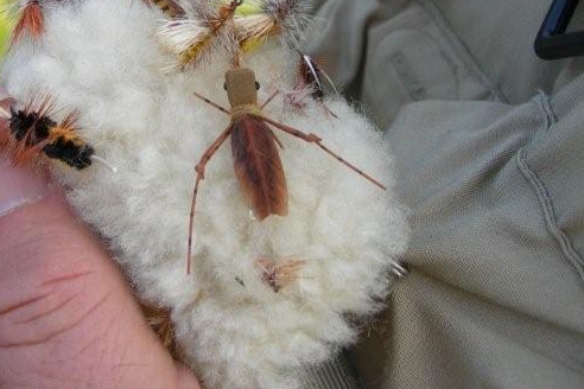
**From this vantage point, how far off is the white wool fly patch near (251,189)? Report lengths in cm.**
approx. 19.1 cm

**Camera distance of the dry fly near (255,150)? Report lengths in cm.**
approx. 19.3 cm

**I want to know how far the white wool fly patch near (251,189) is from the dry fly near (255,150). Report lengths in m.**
approx. 0.008 m

